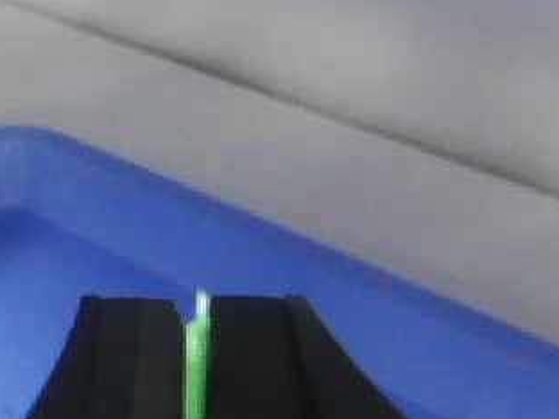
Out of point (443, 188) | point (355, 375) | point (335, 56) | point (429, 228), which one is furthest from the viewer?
point (335, 56)

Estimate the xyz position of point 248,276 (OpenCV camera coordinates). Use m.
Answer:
(-0.012, 0.025, 0.343)

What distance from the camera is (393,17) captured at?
0.446 metres

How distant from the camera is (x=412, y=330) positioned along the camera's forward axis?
316 millimetres

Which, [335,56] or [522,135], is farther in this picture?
[335,56]

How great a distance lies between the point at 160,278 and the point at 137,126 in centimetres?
12.7

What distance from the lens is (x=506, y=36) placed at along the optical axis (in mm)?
422

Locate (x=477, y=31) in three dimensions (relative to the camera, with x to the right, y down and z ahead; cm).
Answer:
(9.3, -8.5, 42.8)

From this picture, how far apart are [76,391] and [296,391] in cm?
2.4

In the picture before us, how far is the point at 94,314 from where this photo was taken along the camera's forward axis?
11.3 centimetres

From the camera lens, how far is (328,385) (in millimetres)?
95

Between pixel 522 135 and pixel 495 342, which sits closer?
pixel 495 342

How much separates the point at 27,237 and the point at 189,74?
0.574 feet

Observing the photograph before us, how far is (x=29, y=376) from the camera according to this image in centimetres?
31.3

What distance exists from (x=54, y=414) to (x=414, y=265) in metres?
0.306

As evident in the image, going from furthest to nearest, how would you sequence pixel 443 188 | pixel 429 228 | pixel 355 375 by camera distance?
pixel 443 188
pixel 429 228
pixel 355 375

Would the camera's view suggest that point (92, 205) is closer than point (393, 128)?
Yes

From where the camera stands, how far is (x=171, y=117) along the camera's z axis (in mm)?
472

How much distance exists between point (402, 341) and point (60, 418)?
23.7cm

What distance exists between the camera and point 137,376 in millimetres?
100

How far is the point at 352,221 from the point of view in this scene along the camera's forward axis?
410 mm

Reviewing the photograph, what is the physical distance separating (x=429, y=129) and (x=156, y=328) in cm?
37.3

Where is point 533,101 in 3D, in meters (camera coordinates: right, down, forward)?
(0.119, -0.052, 0.431)
